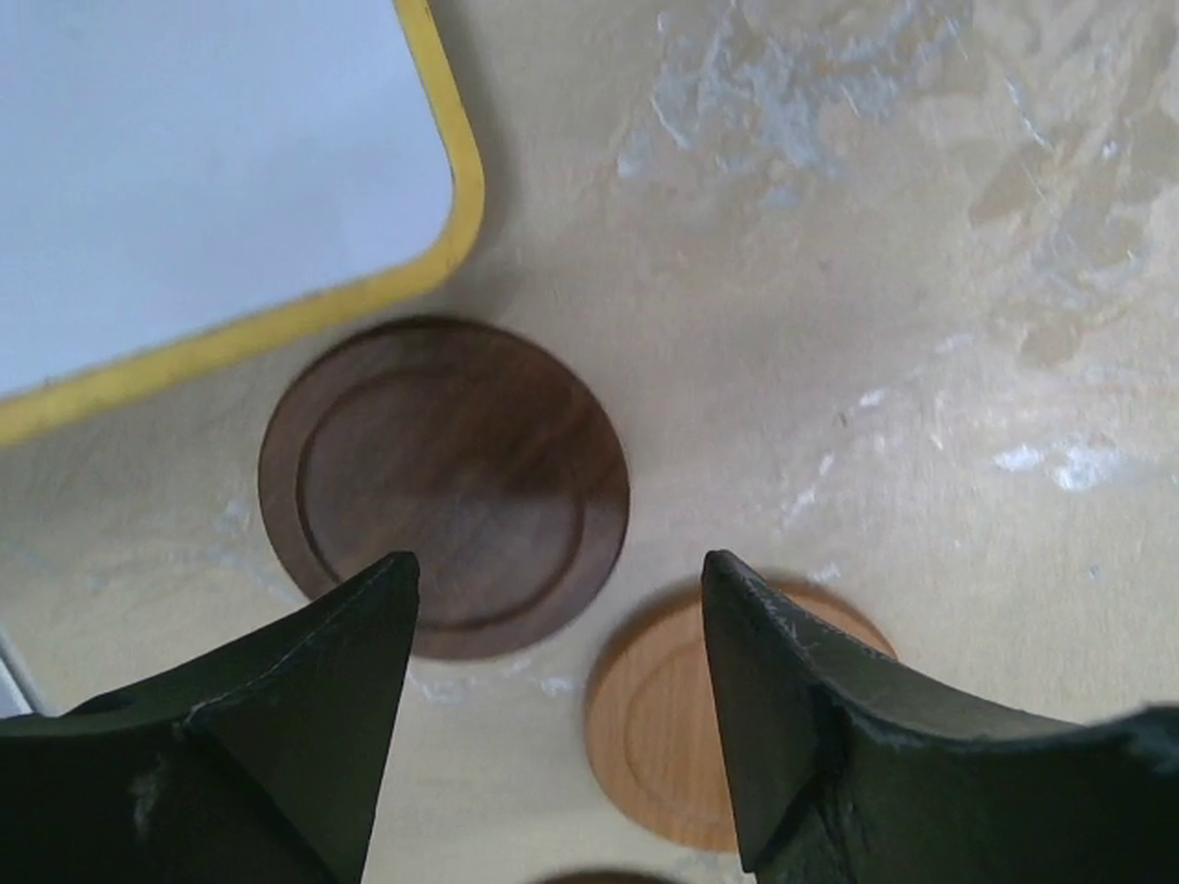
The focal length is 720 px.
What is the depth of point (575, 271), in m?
0.163
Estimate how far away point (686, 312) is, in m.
0.166
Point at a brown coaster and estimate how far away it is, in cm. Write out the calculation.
Location: (439, 441)
Endpoints: (283, 399), (610, 569)
Size in pixels = sqrt((610 - 283)^2 + (569 - 399)^2) = 369 px
Real size ≈ 8.8 cm
Distance = focal length * real size / size in pixels = 720 * 8.8 / 369 = 17.2 cm
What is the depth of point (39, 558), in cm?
18.7
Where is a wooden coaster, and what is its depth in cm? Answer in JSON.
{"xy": [653, 737], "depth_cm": 19.9}
